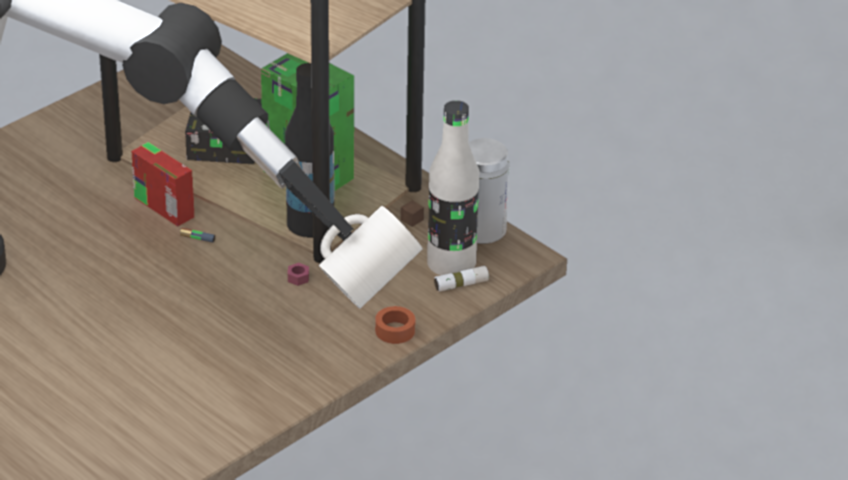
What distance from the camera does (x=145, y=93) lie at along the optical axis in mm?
2753

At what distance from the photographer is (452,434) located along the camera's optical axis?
4.062 m

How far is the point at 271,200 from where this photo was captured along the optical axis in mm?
3105

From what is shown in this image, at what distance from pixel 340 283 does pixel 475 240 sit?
348 mm

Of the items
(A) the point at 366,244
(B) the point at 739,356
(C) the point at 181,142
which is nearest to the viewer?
(A) the point at 366,244

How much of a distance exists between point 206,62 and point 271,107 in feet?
1.142

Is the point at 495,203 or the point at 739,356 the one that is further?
the point at 739,356

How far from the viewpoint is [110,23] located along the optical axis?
106.81 inches

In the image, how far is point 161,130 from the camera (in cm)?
322.2

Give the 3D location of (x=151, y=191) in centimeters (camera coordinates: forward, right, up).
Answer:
(307.4, -34.2, 6.1)

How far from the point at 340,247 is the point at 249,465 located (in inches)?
10.68

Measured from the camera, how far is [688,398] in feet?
13.599

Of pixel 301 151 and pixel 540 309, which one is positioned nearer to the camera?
pixel 301 151

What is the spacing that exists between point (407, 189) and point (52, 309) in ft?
1.610

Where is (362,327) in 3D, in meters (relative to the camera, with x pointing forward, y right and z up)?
(2.917, -0.073, -0.104)

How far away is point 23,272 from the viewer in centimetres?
298.8

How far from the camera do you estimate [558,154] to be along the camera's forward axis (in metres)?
4.701
